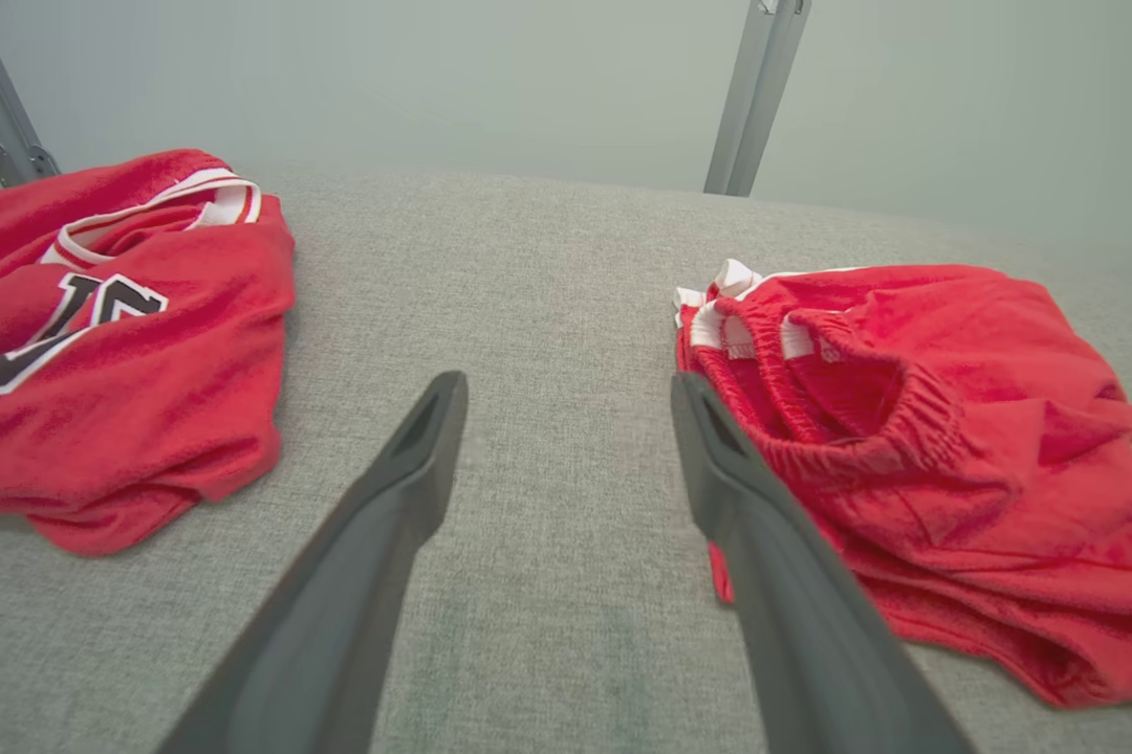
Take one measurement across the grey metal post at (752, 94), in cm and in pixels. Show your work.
Actual span ~ 6.4 cm
Edges: (730, 88), (779, 101)
Span in pixels = sqrt((779 - 730)**2 + (101 - 88)**2) = 51 px
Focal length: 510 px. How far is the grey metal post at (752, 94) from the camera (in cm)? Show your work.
Distance = focal length * actual span / span in pixels = 510 * 6.4 / 51 = 64.0 cm
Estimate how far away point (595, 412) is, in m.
0.201
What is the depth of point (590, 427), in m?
0.195
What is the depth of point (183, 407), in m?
0.159
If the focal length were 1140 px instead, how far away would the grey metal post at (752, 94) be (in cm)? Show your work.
Distance = focal length * actual span / span in pixels = 1140 * 6.4 / 51 = 143.1 cm
